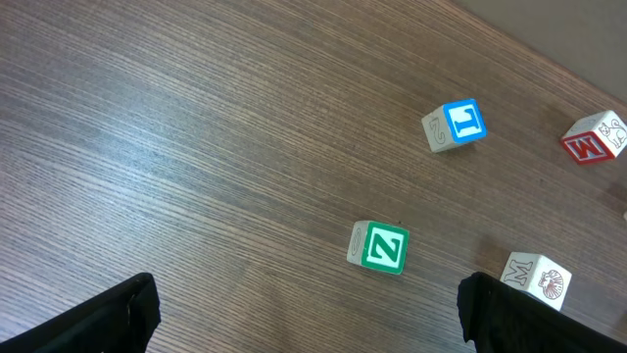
**Question:** Is the target, the red-faced cube, left or right of where the fingers are?
**Answer:** right

**Question:** What is the forward (approach-axis) distance from the jaw tips to the red-faced cube (cm)? Digits only.
**Answer:** 18.3

